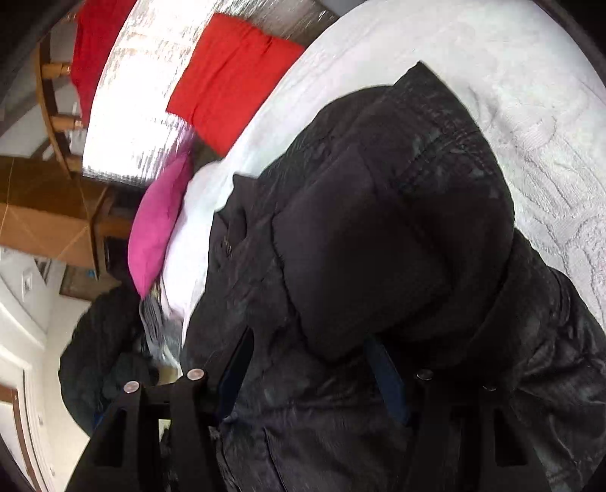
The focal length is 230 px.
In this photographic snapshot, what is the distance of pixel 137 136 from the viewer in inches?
24.88

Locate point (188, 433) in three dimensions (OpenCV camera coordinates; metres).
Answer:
(-0.032, 0.046, 0.046)

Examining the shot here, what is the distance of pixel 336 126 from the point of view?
16.0 centimetres

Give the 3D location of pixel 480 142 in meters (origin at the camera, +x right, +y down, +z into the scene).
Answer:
(0.083, -0.058, 0.075)

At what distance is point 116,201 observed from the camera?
0.763 m

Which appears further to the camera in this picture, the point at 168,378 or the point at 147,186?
the point at 147,186

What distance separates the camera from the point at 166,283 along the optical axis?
2.185 feet

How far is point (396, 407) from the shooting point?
67mm

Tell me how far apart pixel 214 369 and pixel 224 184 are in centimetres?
47.7

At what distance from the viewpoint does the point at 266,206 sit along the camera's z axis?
0.243 metres

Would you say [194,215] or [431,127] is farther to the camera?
[194,215]

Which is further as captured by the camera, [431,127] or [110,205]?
[110,205]

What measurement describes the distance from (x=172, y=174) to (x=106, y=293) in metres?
0.579

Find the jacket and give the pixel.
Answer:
(378, 235)

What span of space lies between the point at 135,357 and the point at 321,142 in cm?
87.8

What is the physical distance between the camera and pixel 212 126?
56.1cm

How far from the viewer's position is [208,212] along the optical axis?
19.61 inches

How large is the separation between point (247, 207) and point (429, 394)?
275 mm
